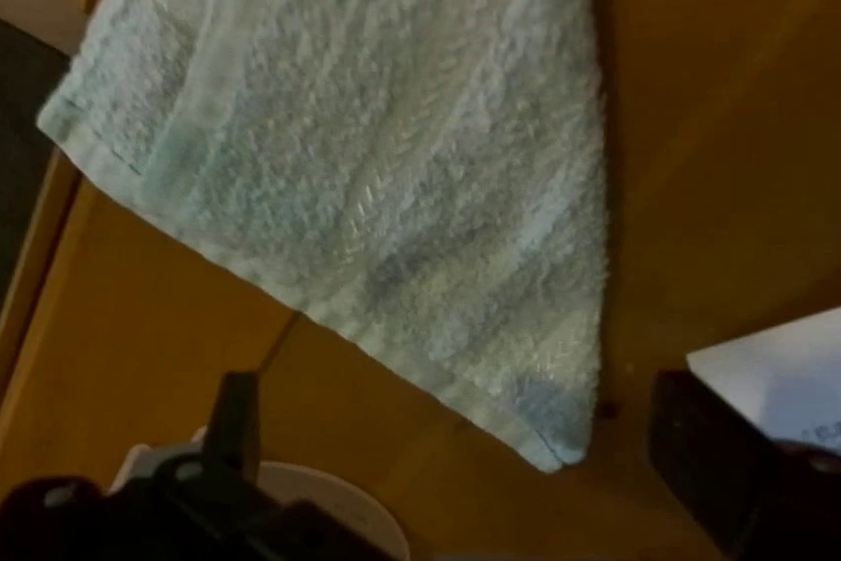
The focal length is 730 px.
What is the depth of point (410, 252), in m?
0.248
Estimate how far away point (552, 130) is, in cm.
22.3
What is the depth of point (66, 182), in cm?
37.4
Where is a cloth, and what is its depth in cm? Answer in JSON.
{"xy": [376, 160], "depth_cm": 23.3}
